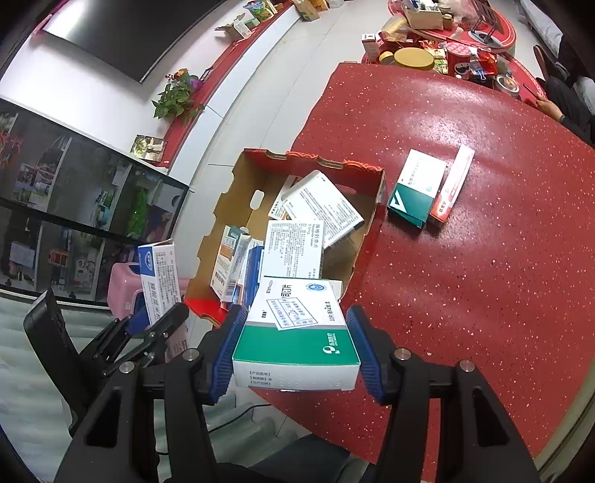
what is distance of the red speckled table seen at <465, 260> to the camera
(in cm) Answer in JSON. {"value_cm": 27.2}
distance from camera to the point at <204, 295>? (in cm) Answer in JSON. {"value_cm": 42.1}
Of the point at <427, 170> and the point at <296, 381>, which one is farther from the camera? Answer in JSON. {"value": "point at <427, 170>"}
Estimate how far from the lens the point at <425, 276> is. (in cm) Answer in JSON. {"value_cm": 30.0}
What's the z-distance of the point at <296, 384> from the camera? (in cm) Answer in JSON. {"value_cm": 8.6}
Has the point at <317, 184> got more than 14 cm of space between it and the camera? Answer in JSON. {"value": true}
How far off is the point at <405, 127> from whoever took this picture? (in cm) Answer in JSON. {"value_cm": 34.4}
